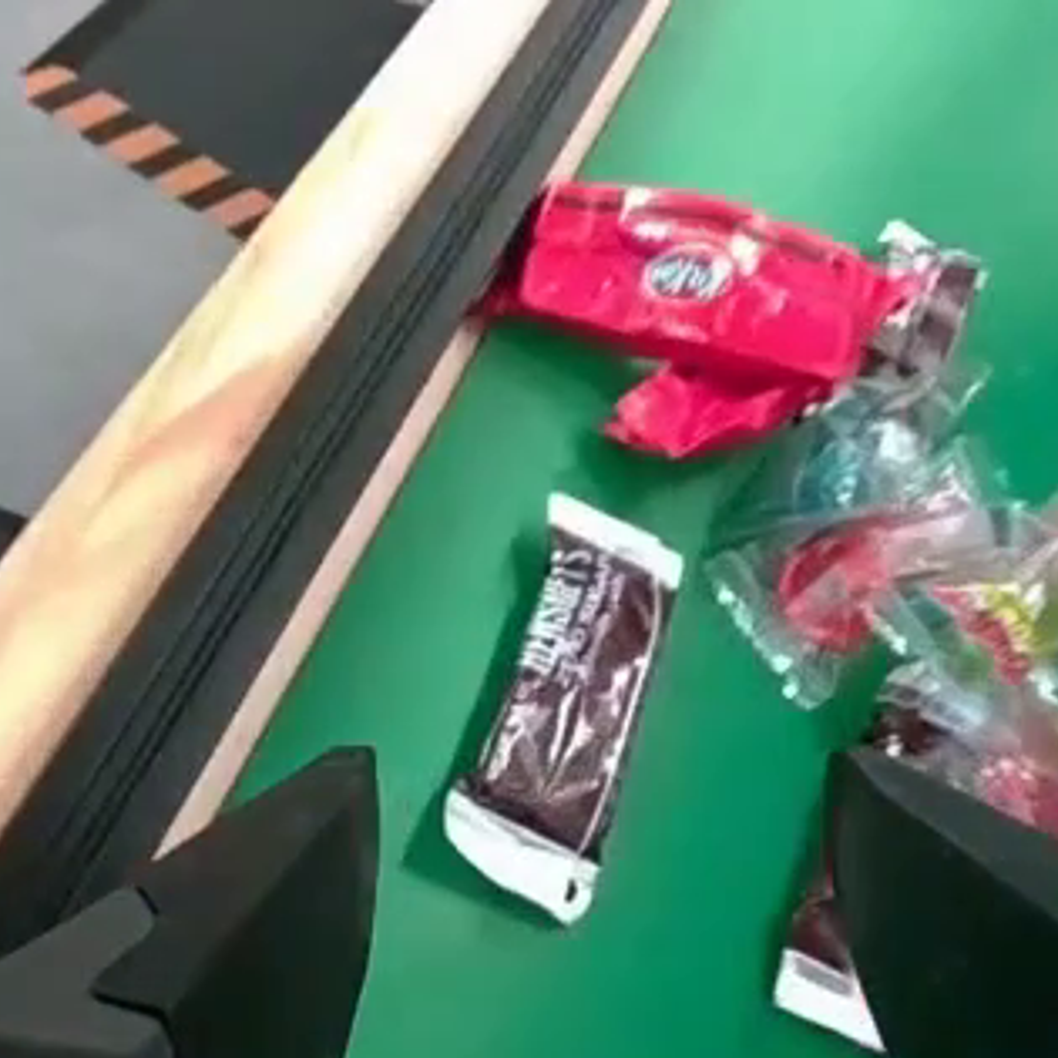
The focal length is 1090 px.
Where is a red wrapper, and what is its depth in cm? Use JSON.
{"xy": [713, 283], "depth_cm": 22.7}
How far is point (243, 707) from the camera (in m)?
0.185
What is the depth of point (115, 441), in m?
0.189
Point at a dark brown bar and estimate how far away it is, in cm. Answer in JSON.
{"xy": [562, 703], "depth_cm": 19.9}
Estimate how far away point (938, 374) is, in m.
0.277
